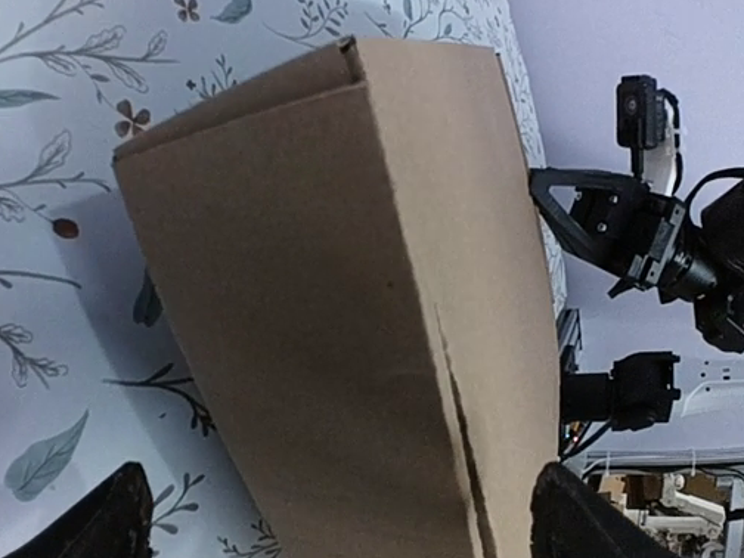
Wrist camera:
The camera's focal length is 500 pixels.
To face the cardboard seen at column 334, row 216 head-on, the hand should translate zero centimetres to the left and six centimetres up.
The estimated depth of the cardboard seen at column 334, row 216 from the camera is eight centimetres.
